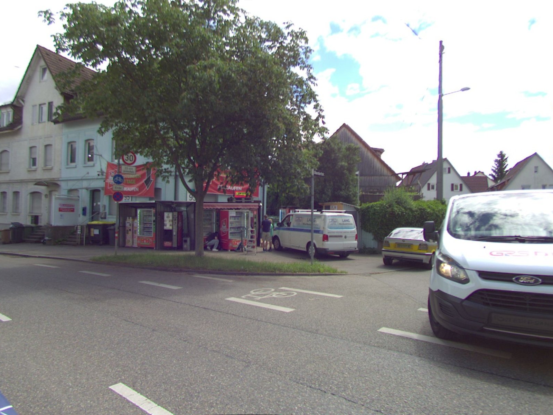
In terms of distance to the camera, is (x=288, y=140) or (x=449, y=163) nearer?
(x=288, y=140)

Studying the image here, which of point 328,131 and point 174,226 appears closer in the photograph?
point 328,131

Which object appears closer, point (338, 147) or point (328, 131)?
point (328, 131)

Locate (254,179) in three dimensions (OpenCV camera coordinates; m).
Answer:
(-0.82, -1.02, 12.77)

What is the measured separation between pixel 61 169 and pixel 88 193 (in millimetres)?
3139

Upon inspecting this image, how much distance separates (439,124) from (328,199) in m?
8.66

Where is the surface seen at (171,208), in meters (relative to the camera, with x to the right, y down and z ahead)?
(-5.51, 0.03, 17.75)

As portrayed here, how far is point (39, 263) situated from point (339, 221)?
11.8 metres

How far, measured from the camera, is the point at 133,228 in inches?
698

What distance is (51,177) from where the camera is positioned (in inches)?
870

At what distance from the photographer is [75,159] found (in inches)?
830

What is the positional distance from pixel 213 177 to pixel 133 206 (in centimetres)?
817

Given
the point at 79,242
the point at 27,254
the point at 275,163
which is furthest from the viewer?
the point at 79,242

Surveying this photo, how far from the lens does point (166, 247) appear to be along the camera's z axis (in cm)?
1652

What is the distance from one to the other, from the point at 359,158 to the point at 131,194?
12871 mm

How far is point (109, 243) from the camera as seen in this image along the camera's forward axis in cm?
1843

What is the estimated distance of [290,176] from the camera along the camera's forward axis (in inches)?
431

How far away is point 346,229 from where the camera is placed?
1445 centimetres

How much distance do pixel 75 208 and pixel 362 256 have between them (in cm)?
1681

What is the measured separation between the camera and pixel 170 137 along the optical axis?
1351cm

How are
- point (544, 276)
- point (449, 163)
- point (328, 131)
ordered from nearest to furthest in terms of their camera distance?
1. point (544, 276)
2. point (328, 131)
3. point (449, 163)

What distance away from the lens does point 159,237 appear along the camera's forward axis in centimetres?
1677

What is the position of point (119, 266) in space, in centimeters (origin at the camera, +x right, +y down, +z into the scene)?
(-552, 200, 1176)
